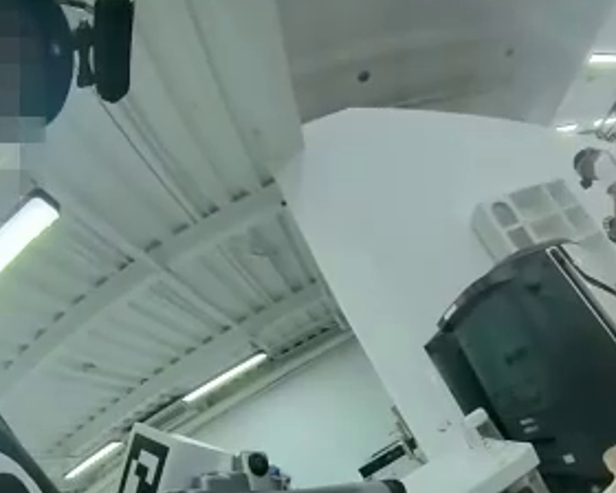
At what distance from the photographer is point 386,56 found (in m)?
5.406

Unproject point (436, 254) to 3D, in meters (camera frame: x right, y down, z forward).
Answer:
(0.949, 0.025, 2.438)

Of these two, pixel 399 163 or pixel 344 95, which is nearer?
pixel 399 163

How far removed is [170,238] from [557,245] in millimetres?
2485

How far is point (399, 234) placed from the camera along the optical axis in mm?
2520

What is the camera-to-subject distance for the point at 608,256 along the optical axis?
2.046m

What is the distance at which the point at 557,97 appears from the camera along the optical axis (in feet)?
19.044

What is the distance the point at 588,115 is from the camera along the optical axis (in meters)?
6.016

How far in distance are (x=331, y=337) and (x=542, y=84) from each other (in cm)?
662.6

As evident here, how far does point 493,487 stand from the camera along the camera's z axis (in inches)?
21.20

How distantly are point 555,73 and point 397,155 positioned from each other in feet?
17.735

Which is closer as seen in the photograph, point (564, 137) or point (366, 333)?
point (366, 333)

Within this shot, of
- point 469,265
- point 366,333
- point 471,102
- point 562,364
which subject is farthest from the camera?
point 471,102

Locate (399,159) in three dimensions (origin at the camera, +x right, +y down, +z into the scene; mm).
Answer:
(763, -801, 3016)

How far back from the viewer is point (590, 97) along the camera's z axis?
578.7 centimetres

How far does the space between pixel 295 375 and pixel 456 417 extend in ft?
10.537

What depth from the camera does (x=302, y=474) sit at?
359.8 cm

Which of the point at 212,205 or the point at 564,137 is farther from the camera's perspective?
the point at 564,137

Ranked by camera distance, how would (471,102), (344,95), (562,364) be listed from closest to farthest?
1. (562,364)
2. (344,95)
3. (471,102)

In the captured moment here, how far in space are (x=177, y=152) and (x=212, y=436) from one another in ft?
11.675

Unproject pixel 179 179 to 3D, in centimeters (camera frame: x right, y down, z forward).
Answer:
(-81.9, -43.8, 231.7)

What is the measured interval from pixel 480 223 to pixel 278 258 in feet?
6.286

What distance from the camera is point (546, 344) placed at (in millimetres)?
930
